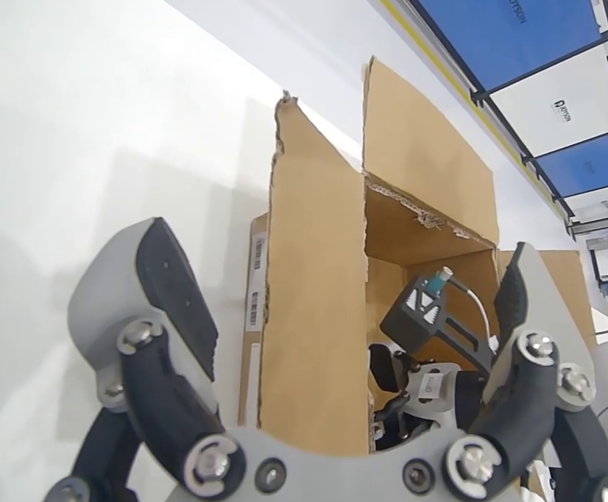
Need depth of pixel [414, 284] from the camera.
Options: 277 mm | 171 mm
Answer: 277 mm
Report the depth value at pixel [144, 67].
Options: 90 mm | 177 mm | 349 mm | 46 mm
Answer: 349 mm
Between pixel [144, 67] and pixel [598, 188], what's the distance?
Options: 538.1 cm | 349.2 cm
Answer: 538.1 cm
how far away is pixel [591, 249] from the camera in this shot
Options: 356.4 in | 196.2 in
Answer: 196.2 in
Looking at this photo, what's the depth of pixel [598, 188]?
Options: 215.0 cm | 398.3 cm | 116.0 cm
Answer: 398.3 cm
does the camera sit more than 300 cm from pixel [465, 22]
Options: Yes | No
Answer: No
